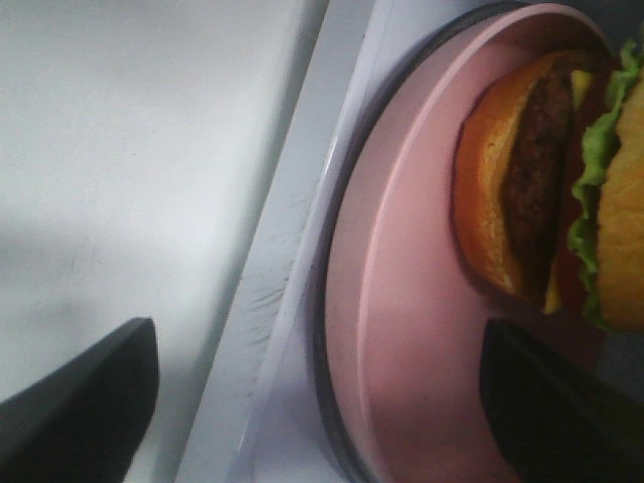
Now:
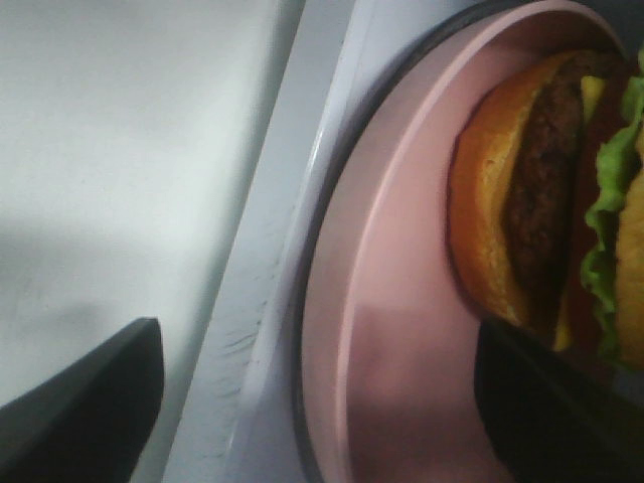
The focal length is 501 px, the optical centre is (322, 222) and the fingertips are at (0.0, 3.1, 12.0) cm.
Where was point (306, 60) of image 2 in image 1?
[330, 49]
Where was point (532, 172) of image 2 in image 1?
[528, 153]
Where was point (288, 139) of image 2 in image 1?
[312, 124]
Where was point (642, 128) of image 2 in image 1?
[622, 113]
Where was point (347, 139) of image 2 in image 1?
[365, 124]
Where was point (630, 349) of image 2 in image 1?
[610, 306]
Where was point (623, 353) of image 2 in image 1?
[604, 310]
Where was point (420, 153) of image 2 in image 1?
[429, 137]
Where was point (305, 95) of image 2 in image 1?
[328, 81]
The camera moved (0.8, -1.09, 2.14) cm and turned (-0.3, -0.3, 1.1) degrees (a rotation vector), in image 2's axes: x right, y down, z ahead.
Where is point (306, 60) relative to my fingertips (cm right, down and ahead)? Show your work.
In image 1: (330, 49)
Lens distortion: small
With the camera's turn undone = (330, 49) rotated by (0.3, 0.3, -1.1) degrees = (329, 46)
Parallax in x = 329 - 306 = 23 px
Pixels from centre = 329 - 322 = 7 px
Depth = (focal length × move right - pixels from centre × move ahead) / parallax = (501 × 0.8 - 7 × 2.14) / 23 = (400.8 - 14.98) / 23 = 385.82 / 23 = 16.8 cm
Right of the camera = (x - centre x) × depth / focal length = (306 - 322) × 16.8 / 501 = -0.5 cm
Down from the camera = (y - centre y) × depth / focal length = (60 - 222) × 16.8 / 501 = -5.4 cm
From the fingertips = (right, down, depth) - fingertips = (-0.5, -5.4, 16.8) - (0.0, 3.1, 12.0) = (-0.5, -8.5, 4.8) cm
Would closing now pinch that exact spot? no
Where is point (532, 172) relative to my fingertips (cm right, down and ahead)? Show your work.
In image 1: (528, 153)
Lens distortion: small
With the camera's turn undone = (528, 153) rotated by (0.3, 0.3, -1.1) degrees = (530, 146)
Parallax in y = 146 - 172 = -26 px
Pixels from centre = 146 - 222 = -76 px
Depth = (focal length × move down - pixels from centre × move ahead) / parallax = (501 × (-1.09) - (-76) × 2.14) / (-26) = (-546.09 - (-162.64)) / (-26) = -383.45 / (-26) = 14.7 cm
Right of the camera = (x - centre x) × depth / focal length = (532 - 322) × 14.7 / 501 = 6.2 cm
Down from the camera = (y - centre y) × depth / focal length = (172 - 222) × 14.7 / 501 = -1.5 cm
From the fingertips = (right, down, depth) - fingertips = (6.2, -1.5, 14.7) - (0.0, 3.1, 12.0) = (6.2, -4.6, 2.7) cm
Would closing now pinch that exact spot? no
